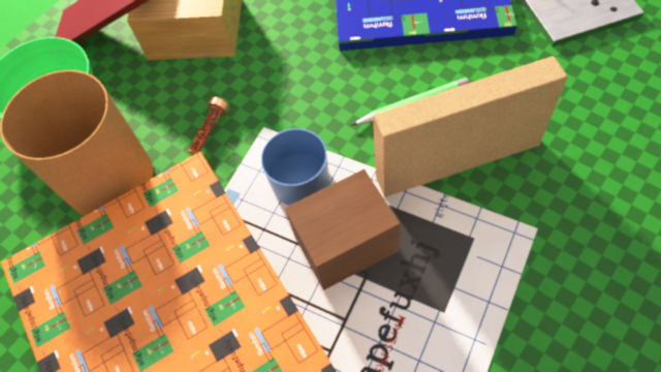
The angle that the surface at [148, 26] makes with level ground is 90°.
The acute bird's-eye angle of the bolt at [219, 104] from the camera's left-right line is 70°.
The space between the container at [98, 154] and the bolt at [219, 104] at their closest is 41 millimetres.
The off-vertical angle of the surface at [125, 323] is 90°.
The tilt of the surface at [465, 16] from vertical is 90°.
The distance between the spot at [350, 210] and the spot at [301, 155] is 121 millimetres.
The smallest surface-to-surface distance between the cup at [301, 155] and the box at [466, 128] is 45 millimetres.
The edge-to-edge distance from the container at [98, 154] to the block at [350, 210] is 165 millimetres.
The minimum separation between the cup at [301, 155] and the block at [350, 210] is 21 millimetres.
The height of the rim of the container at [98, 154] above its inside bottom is 112 millimetres.
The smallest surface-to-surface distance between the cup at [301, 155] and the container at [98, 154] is 124 millimetres.
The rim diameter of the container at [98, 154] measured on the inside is 93 millimetres.
